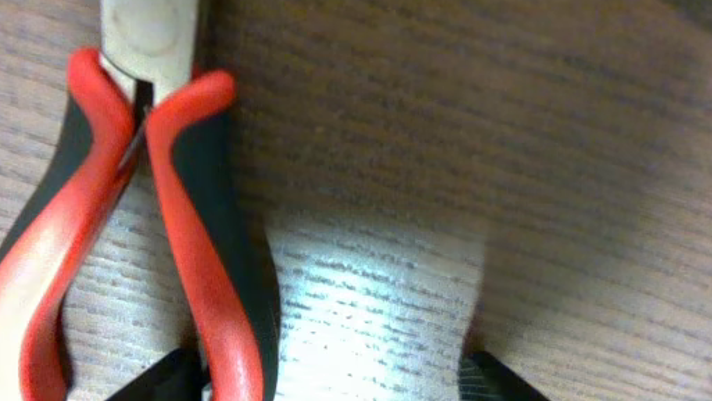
- Which one's further back, the spot at <571, 336> or the spot at <32, 239>?
- the spot at <571, 336>
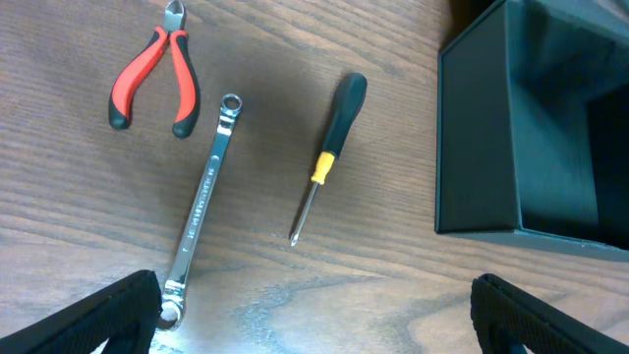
- Which one's further back, the spot at <302, 39> or the spot at <64, 54>?
- the spot at <302, 39>
